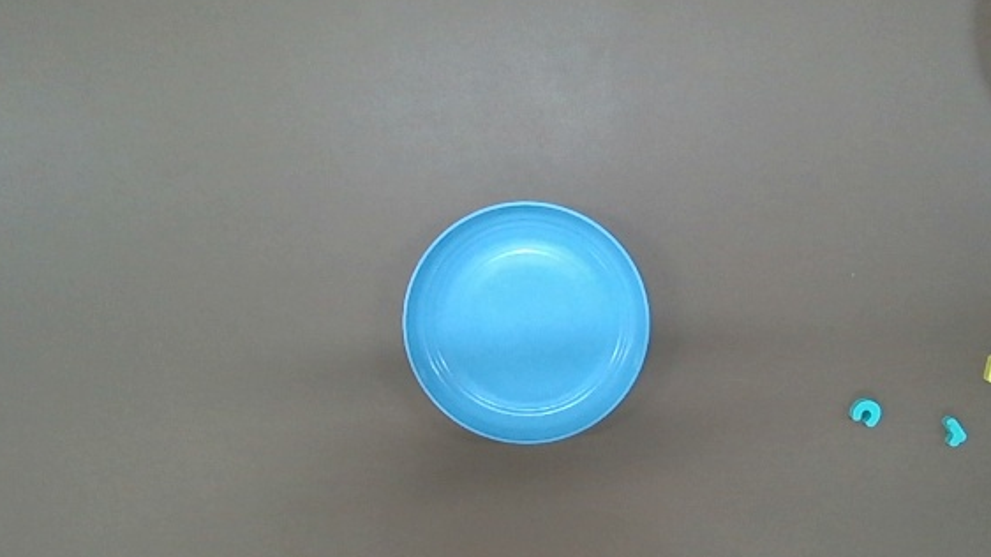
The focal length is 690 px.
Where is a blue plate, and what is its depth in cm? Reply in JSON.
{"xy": [528, 314], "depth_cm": 56.4}
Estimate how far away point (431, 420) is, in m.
0.584
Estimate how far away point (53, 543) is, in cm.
59.4
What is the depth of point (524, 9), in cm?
52.9
